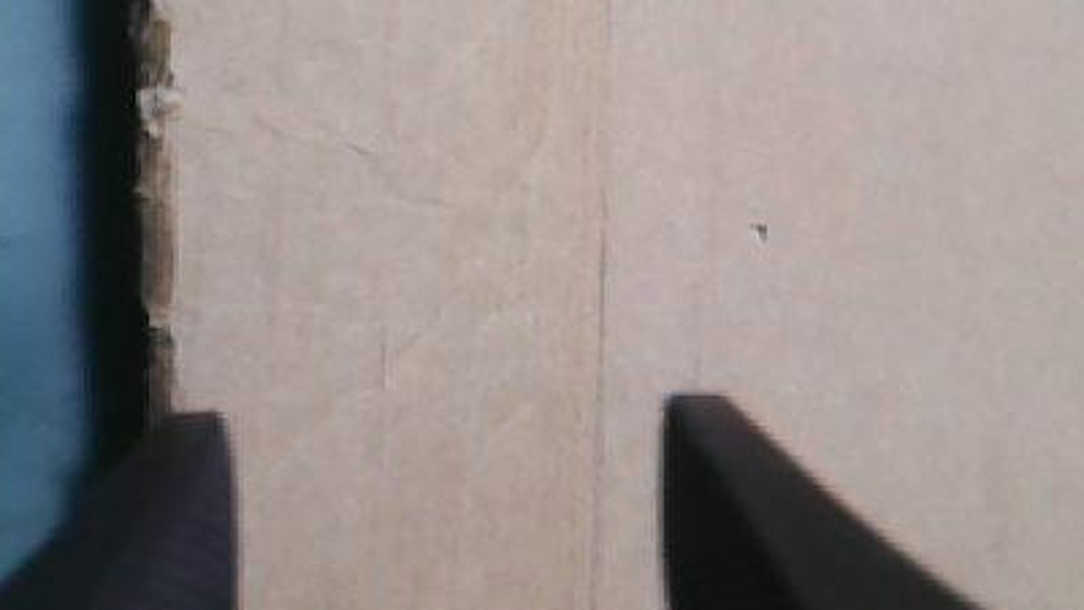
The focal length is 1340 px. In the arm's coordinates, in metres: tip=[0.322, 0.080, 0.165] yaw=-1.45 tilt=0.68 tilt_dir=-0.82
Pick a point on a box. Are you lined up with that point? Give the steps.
Box: pixel (662, 109)
Going straight down, the gripper lands at: (89, 382)
Gap right in the picture: about 0.119 m
Gap up in the picture: about 0.041 m
Picture right, in the arm's axes = (cos(yaw), sin(yaw)) = (cos(-1.45), sin(-1.45)) = (0.121, -0.993)
Picture up, in the arm's axes = (-sin(yaw), cos(yaw)) = (0.993, 0.121)
Move = gap right * picture right + gap up * picture up = 0.119 * (0.121, -0.993) + 0.041 * (0.993, 0.121) = (0.055, -0.113) m
Goal = tip + move = (0.322, 0.080) + (0.055, -0.113) = (0.377, -0.033) m
Length of the move = sqrt(0.055^2 + (-0.113)^2) = 0.126 m
Lined up (within 0.02 m)? 0.126 >= 0.02, so no
